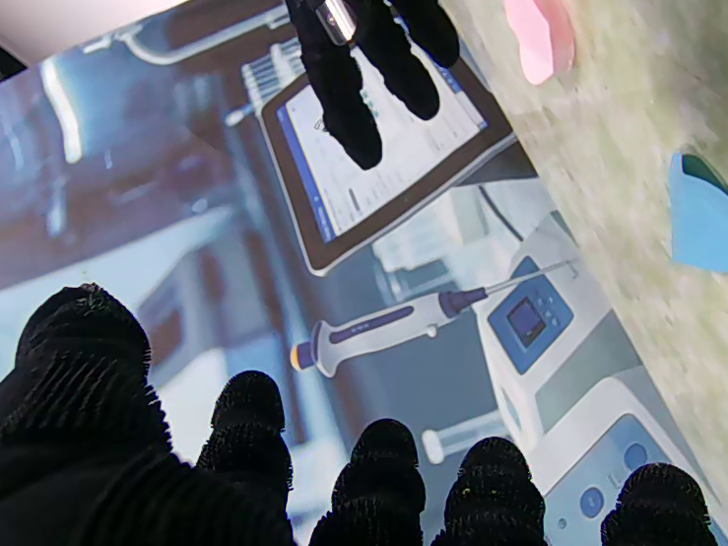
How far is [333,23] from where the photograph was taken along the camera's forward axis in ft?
0.730

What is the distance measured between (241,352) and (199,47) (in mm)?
673

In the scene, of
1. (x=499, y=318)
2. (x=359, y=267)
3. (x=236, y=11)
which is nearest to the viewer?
(x=499, y=318)

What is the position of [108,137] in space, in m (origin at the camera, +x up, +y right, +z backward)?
(0.271, -0.512, -1.077)

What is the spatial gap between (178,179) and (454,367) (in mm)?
615

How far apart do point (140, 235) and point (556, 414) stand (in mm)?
745

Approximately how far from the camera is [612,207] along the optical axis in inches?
19.05

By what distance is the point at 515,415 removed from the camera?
2.171 feet

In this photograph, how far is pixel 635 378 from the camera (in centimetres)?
65.5

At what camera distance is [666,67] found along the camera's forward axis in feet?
0.971

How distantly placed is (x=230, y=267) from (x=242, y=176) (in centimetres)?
17.6

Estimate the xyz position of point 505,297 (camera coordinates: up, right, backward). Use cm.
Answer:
(-3.3, 19.3, -73.5)

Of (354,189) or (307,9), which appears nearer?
(307,9)

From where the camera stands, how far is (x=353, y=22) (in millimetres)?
224

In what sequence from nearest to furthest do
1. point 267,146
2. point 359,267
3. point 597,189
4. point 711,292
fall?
point 711,292
point 597,189
point 359,267
point 267,146

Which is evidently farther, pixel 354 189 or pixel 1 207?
pixel 1 207

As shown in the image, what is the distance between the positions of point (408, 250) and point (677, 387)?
39.8cm

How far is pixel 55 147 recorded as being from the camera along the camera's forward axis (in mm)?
1096

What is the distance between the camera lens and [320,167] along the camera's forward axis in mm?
918

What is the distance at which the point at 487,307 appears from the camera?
0.736 m

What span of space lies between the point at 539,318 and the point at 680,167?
409mm

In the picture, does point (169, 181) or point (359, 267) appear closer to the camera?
point (359, 267)

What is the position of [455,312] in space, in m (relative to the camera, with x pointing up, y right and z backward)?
(-0.055, 0.126, -0.745)
